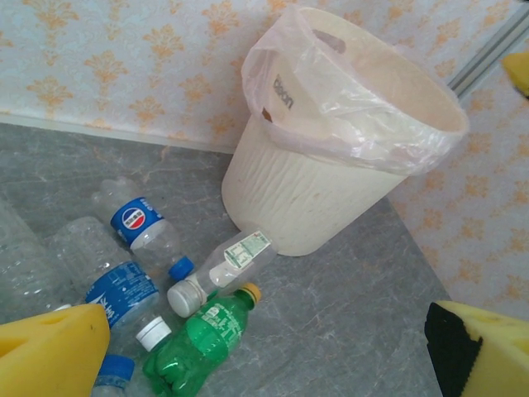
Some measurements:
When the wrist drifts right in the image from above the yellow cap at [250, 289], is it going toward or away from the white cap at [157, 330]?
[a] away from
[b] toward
[a]

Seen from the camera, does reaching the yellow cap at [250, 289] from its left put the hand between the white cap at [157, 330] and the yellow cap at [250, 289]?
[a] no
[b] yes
[b]

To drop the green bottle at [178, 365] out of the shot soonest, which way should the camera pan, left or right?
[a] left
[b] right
[b]

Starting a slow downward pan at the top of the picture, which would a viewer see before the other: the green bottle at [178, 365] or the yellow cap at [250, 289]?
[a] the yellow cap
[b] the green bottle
[a]

